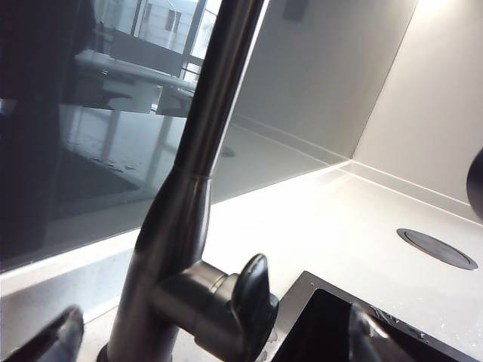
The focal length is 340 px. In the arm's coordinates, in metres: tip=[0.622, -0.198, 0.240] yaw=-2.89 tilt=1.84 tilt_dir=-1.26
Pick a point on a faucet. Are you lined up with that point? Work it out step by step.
Faucet: at (173, 290)
Going straight down, the gripper lands: below the image
Gap right in the image ≈ -0.022 m
Gap up in the image ≈ 0.091 m
Image right, in the arm's axes = (cos(yaw), sin(yaw)) = (cos(-2.89), sin(-2.89)) = (-0.969, -0.249)
Image up, in the arm's axes = (-sin(yaw), cos(yaw)) = (0.249, -0.969)
Move = gap right × image right + gap up × image up = -0.022 × (-0.969, -0.249) + 0.091 × (0.249, -0.969) = (0.044, -0.083) m
Target = tip + move = (0.622, -0.198) + (0.044, -0.083) = (0.666, -0.281) m
Distance to move = √(0.044² + (-0.083)²) = 0.094 m
Lined up (within 0.02 m)? 0.094 ≥ 0.02, so no
